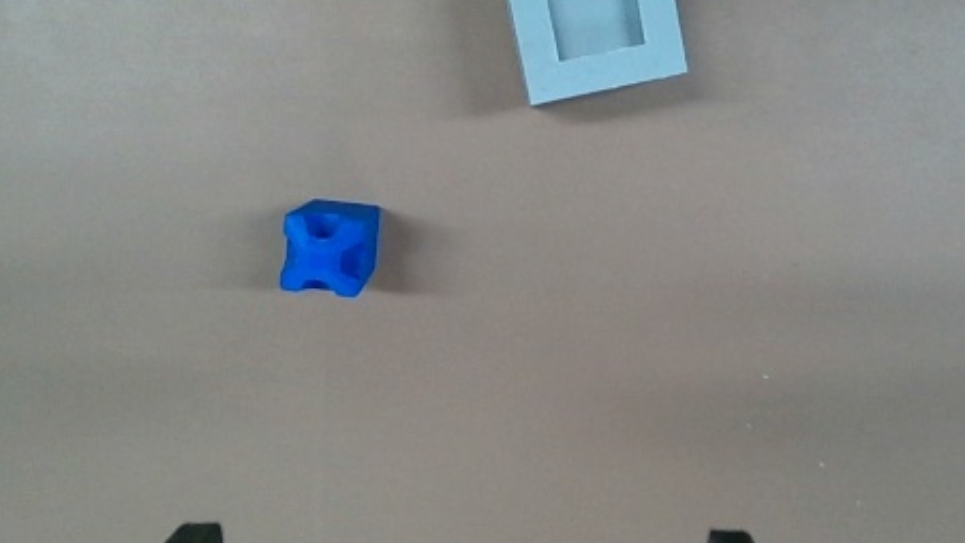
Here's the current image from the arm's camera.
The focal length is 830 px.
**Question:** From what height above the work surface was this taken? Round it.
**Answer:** The lens's height over the work surface is 22 inches.

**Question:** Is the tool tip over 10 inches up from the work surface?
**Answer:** yes

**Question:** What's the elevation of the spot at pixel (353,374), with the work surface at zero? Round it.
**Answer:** Relative to the work surface, the height of the spot at pixel (353,374) is 0 inches.

